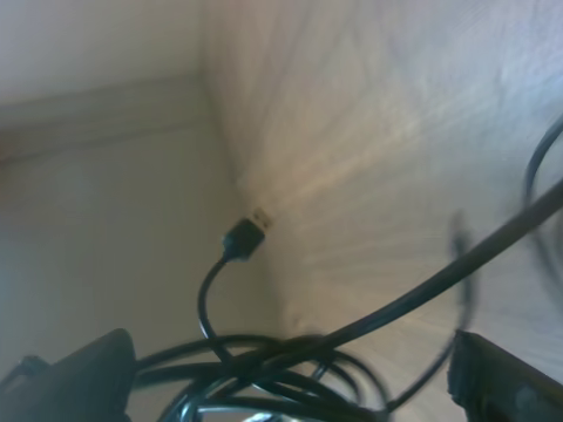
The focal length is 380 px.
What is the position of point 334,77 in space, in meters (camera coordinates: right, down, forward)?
(0.046, -0.115, 0.326)

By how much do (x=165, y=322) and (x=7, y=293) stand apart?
0.30 meters

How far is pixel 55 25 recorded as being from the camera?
59.9cm

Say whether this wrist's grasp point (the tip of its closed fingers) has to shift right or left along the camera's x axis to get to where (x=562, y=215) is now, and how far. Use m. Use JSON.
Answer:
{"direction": "right", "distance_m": 0.128}

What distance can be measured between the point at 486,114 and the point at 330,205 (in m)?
0.24

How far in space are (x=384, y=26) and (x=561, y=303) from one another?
0.640 ft

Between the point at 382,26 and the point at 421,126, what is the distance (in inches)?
2.80

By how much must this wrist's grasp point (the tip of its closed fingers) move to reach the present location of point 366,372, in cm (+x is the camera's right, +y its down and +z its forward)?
(10.7, 17.6, 39.6)

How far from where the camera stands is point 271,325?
2.806 feet

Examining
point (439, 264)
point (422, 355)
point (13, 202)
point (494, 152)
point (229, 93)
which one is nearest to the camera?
point (494, 152)

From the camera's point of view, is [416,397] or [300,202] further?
[300,202]

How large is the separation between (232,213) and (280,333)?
290mm

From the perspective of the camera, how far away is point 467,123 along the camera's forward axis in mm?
208

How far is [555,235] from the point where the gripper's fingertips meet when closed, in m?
0.16

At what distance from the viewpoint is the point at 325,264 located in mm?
502

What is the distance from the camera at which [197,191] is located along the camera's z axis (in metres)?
0.84

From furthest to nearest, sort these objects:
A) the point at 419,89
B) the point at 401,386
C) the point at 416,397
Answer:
1. the point at 401,386
2. the point at 416,397
3. the point at 419,89

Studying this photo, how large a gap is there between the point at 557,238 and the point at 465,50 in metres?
0.11

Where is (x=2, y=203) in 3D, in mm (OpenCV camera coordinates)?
(-543, -15, 759)

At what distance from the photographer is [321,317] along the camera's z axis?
0.60 meters

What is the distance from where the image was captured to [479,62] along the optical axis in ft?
0.62

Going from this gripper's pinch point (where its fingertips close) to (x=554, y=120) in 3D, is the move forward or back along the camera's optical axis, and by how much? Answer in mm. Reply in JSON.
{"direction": "forward", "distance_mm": 67}

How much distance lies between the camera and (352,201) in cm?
37.0

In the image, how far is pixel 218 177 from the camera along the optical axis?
859 millimetres

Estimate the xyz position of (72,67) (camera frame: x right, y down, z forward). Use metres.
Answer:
(-0.385, -0.265, 0.712)

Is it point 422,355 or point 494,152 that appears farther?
point 422,355

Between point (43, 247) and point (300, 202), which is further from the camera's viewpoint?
point (43, 247)
